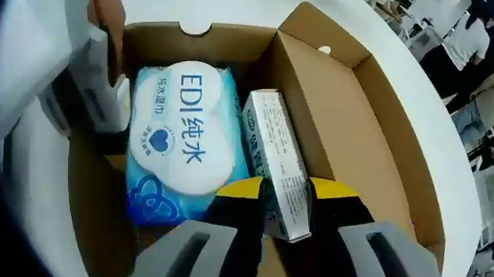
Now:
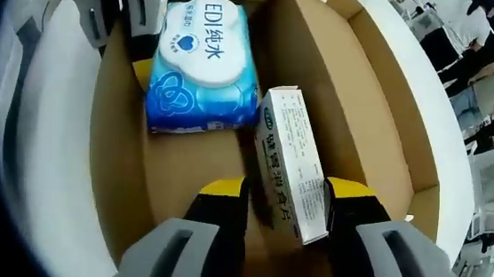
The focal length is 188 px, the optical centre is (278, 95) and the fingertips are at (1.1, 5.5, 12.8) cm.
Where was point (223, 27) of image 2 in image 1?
[203, 112]
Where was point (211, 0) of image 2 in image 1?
[188, 68]
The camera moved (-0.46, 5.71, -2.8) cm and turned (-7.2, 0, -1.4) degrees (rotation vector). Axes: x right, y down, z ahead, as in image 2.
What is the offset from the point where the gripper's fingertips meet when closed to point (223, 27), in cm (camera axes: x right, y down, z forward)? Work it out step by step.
Same point in image 1: (203, 112)
Lens distortion: too large to triangulate
Depth by eye ~ 15.7 cm
Right of the camera ~ -5.0 cm
Down from the camera ~ -6.3 cm
From the fingertips = (right, down, depth) - fingertips = (-5.0, -6.3, 15.7) - (1.1, 5.5, 12.8) = (-6.1, -11.8, 2.9) cm
Would the fingertips close on that exact spot? no
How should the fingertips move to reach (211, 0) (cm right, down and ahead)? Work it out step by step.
Same point in image 1: (188, 68)
Lens distortion: too large to triangulate
Depth by eye ~ 17.1 cm
Right of the camera ~ -7.2 cm
Down from the camera ~ -10.2 cm
From the fingertips = (right, down, depth) - fingertips = (-7.2, -10.2, 17.1) - (1.1, 5.5, 12.8) = (-8.3, -15.7, 4.3) cm
Would the fingertips close on that exact spot? no
